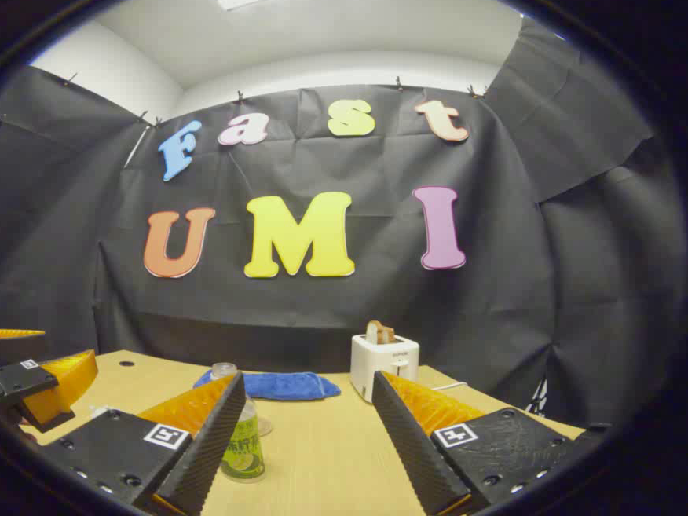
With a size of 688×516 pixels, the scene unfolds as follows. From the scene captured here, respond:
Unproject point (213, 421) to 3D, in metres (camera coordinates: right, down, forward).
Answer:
(-0.053, 0.080, 0.075)

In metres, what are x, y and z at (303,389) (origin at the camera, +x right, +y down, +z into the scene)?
(-0.092, 0.378, 0.549)

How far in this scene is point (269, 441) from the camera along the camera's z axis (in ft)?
1.02

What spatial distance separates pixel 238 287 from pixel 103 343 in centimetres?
82.5

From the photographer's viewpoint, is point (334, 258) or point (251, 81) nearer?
point (334, 258)

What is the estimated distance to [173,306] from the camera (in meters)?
0.73

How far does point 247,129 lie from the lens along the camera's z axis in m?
0.99

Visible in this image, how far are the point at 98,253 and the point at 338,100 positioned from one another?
1471mm

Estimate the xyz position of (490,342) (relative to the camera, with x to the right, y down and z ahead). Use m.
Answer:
(0.491, 0.304, 0.679)

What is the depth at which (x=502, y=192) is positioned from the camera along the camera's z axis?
0.79 m

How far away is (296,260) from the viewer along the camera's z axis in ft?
2.55

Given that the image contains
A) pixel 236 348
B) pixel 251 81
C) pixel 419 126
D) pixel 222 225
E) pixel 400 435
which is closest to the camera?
pixel 400 435

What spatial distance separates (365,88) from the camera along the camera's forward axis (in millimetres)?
1068

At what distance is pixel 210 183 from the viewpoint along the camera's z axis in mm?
896

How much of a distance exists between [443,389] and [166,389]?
719 millimetres

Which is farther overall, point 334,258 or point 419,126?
point 419,126

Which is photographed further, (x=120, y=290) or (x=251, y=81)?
(x=251, y=81)

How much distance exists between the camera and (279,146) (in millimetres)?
938

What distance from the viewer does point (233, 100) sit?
1.15 m

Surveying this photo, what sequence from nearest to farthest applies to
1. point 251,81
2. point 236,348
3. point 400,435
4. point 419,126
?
point 400,435 → point 236,348 → point 419,126 → point 251,81

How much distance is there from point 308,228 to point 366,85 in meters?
1.05

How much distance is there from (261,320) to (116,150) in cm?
141.6

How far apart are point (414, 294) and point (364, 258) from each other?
199 mm
